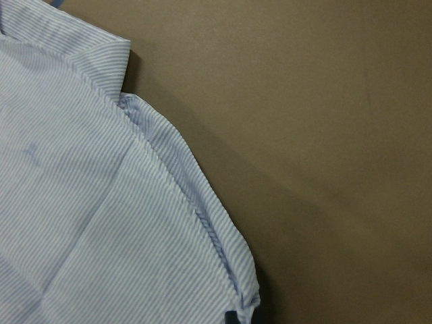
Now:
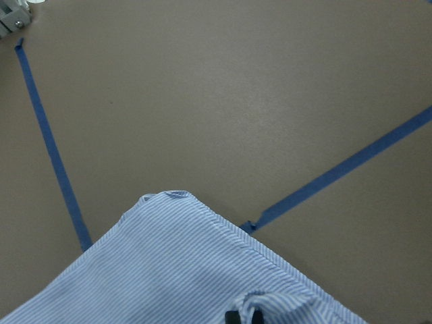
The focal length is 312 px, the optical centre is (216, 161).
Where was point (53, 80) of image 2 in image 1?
out of view
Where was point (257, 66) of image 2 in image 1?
out of view
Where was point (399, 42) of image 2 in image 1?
out of view
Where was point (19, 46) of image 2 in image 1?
out of view
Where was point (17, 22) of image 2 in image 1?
out of view
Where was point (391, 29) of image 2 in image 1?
out of view
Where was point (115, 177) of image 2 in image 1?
out of view
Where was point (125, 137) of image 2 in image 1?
out of view
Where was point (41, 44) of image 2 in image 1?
out of view
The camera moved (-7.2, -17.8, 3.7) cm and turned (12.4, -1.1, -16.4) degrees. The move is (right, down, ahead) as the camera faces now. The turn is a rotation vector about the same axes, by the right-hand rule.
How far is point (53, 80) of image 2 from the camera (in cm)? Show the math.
Match in image 1: out of view, so can't triangulate
Depth ≈ 35.4 cm
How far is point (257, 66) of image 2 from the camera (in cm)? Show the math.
Match in image 1: out of view, so can't triangulate
Depth ≈ 30.7 cm
